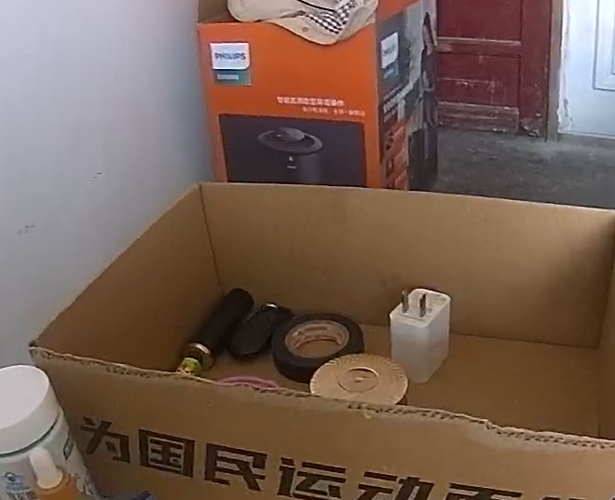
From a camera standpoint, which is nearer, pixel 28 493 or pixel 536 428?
pixel 28 493

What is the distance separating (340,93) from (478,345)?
1.046 meters

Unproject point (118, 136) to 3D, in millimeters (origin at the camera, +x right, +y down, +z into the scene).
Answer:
(-408, -250, 1461)

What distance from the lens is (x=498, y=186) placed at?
1.857 meters

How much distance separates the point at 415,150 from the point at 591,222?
4.231 ft

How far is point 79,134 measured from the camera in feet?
4.389

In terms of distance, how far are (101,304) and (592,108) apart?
2.022m

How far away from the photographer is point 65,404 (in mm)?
382

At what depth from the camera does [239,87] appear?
1.591m

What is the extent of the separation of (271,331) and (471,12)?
6.006 ft

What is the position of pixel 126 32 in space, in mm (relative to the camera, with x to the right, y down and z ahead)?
(-400, -482, 1449)

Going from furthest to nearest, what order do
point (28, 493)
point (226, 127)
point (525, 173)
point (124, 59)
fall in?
1. point (525, 173)
2. point (226, 127)
3. point (124, 59)
4. point (28, 493)

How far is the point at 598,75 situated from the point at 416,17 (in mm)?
795

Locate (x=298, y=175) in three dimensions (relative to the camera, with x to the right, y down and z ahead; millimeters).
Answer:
(-22, -175, 1632)

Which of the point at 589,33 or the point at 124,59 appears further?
the point at 589,33

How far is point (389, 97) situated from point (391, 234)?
1052mm

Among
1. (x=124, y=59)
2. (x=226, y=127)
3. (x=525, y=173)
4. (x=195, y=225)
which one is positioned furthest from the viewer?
(x=525, y=173)

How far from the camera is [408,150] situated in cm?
168.4

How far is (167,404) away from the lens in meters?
0.351

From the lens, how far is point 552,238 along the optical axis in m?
0.472

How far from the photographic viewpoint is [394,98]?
154.4cm

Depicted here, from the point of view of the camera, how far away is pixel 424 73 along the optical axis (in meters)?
1.733

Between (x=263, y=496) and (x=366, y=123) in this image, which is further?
(x=366, y=123)
